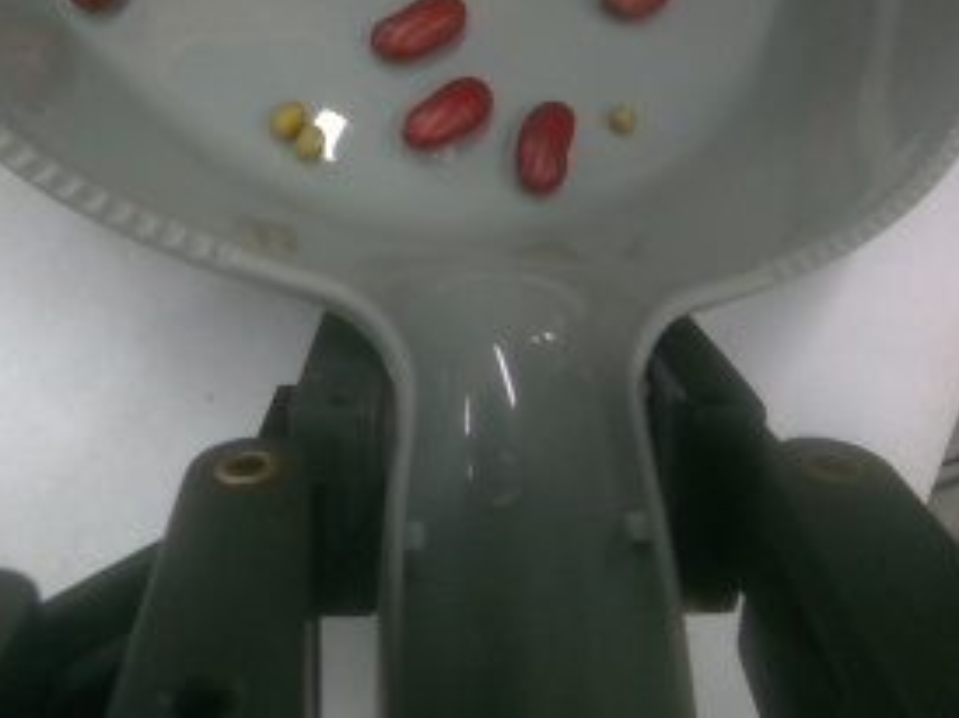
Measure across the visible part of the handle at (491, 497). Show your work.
True size ~ 2.5 cm
Edge pixels: (390, 497), (656, 497)
Size in pixels = 656 - 390 = 266 px
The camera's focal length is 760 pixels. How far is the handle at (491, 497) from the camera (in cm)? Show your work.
Depth = focal length * true size / size in pixels = 760 * 2.5 / 266 = 7.1 cm
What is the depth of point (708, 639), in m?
0.098
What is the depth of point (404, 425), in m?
0.076
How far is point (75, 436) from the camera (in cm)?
10.5
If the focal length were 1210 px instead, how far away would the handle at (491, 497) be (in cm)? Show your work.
Depth = focal length * true size / size in pixels = 1210 * 2.5 / 266 = 11.4 cm
